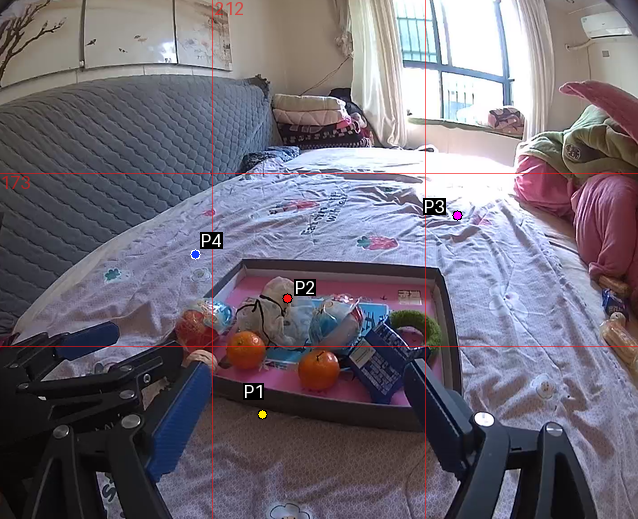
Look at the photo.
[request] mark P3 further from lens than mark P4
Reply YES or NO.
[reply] YES
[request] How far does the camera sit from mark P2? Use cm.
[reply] 30.4
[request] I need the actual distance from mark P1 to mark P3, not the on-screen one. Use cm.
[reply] 58.5
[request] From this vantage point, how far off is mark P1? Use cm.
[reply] 21.4
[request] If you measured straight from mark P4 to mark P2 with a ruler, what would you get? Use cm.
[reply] 28.7
